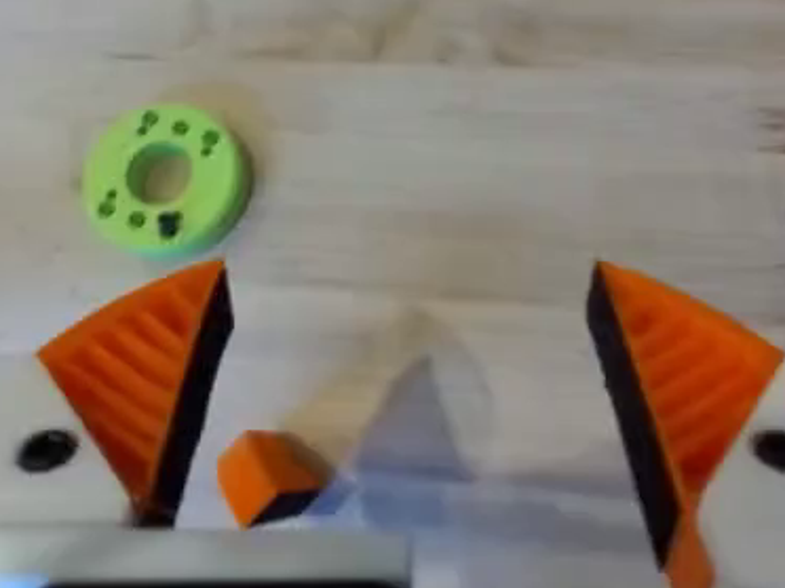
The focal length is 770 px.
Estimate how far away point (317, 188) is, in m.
0.426
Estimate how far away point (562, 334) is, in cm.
38.6
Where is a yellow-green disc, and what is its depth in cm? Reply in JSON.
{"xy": [167, 228], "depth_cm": 40.6}
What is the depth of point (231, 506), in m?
0.349
